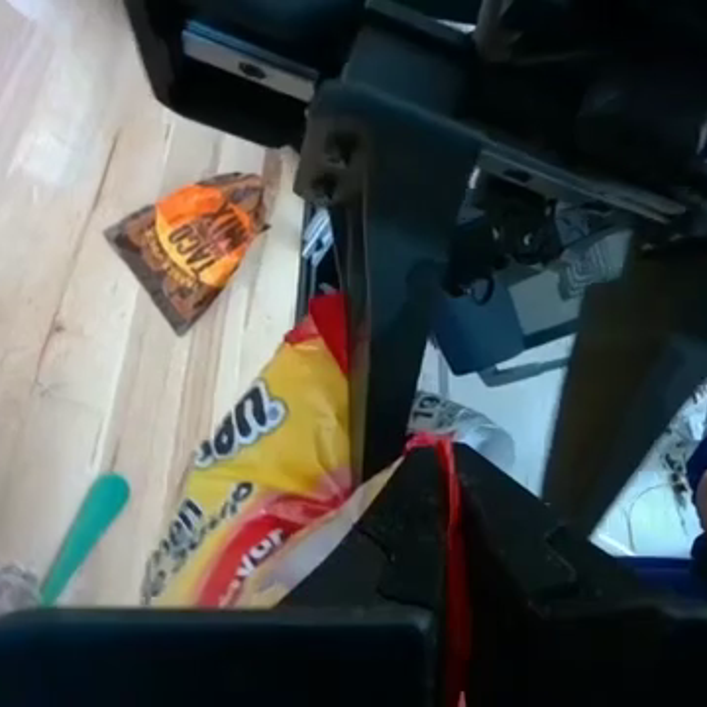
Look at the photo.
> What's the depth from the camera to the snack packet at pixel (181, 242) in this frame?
42.3 centimeters
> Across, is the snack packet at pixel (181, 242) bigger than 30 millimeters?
yes
